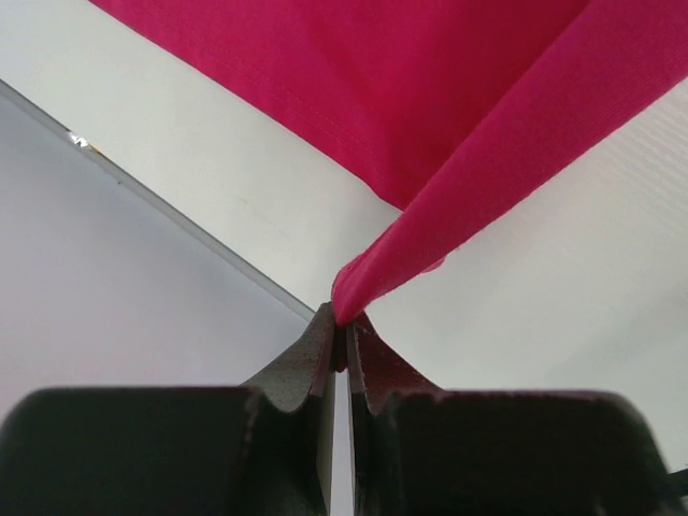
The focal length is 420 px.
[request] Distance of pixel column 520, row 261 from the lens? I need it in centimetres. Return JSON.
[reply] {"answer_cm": 21.5}
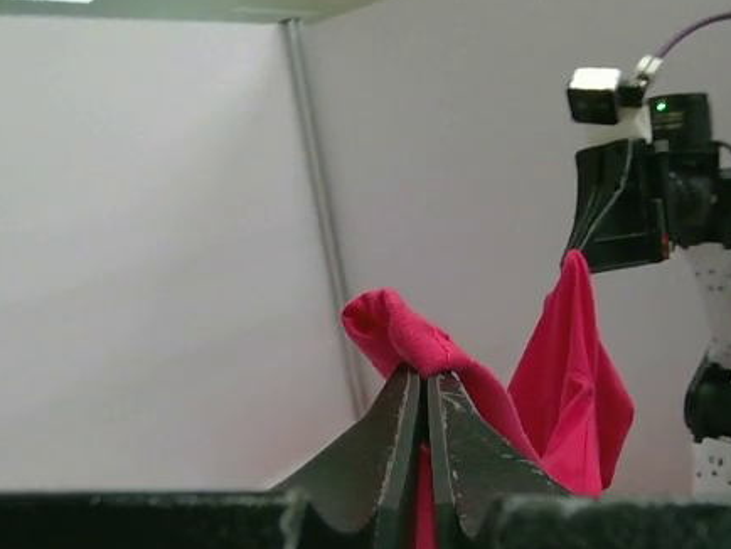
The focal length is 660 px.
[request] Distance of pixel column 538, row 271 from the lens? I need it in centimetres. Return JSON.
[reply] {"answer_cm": 104.3}
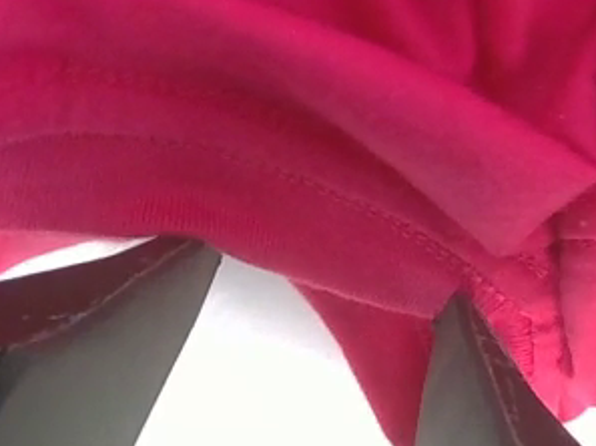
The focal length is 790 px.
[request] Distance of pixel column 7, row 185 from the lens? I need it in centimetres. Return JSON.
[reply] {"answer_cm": 11.9}
